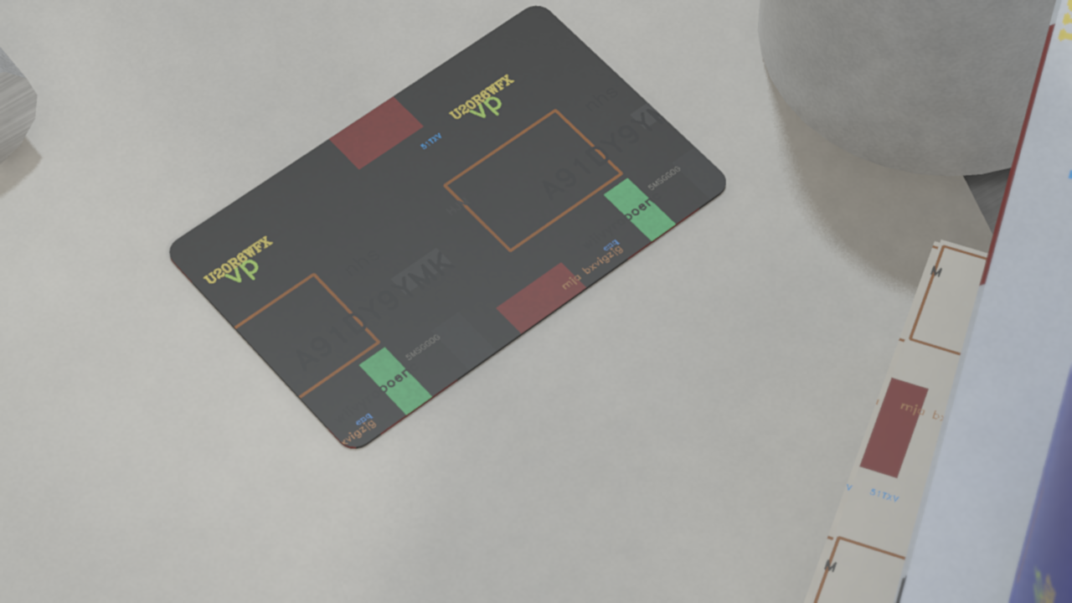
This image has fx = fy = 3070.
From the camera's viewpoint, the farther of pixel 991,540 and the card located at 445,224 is the card located at 445,224.
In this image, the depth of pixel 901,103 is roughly 531 millimeters.
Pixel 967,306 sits 494 millimeters from the camera.
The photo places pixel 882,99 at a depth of 532 millimeters.
